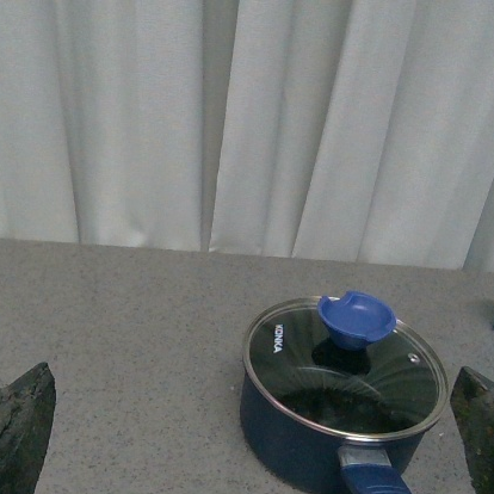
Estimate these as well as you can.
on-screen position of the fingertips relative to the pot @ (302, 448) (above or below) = above
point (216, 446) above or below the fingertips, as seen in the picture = below
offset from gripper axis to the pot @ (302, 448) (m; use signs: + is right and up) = [0.062, -0.211]
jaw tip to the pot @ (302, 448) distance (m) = 0.279
